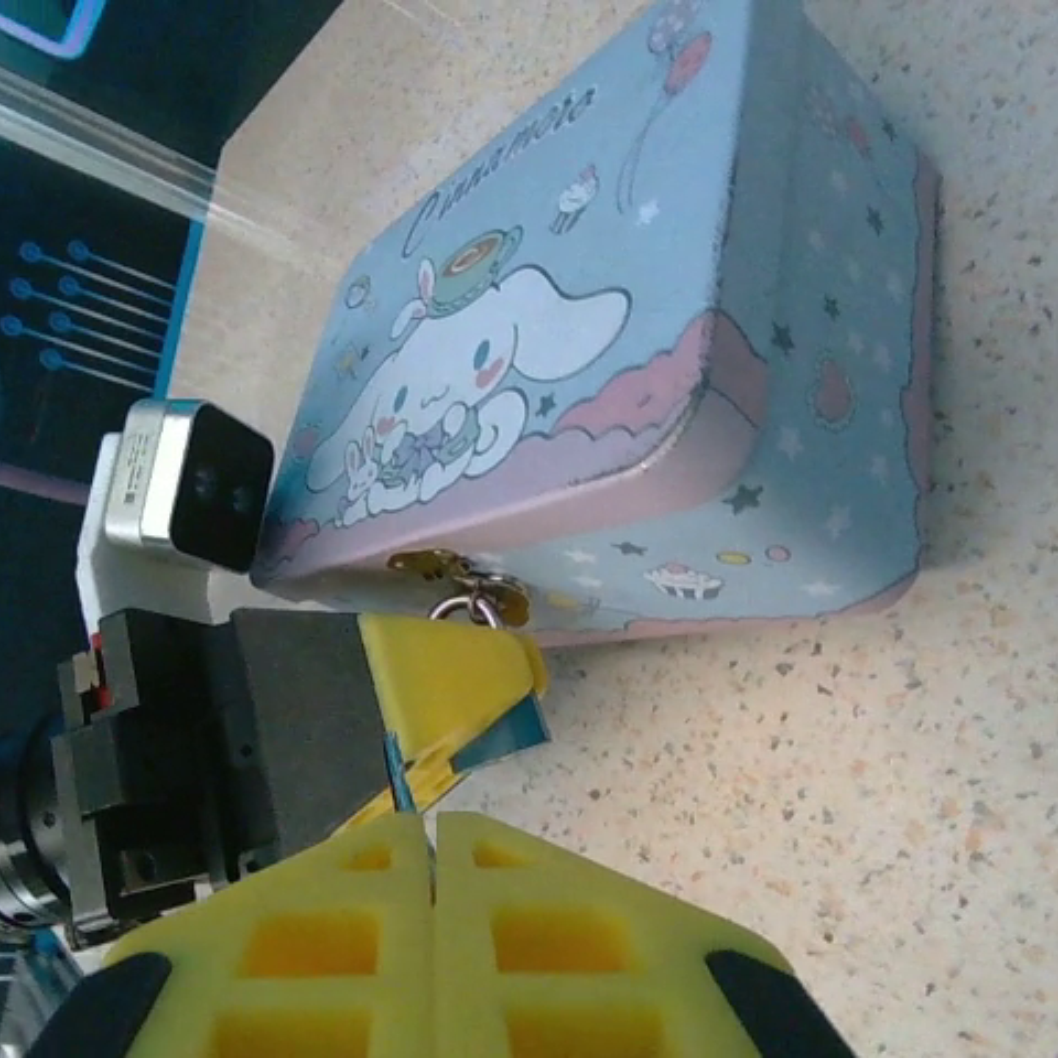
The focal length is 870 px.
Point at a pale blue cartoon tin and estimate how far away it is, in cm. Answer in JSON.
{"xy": [640, 331], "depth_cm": 15.4}
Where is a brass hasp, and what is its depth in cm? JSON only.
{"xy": [435, 565], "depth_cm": 20.3}
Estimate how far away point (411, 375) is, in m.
0.226
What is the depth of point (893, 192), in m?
0.193
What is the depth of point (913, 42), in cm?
22.6
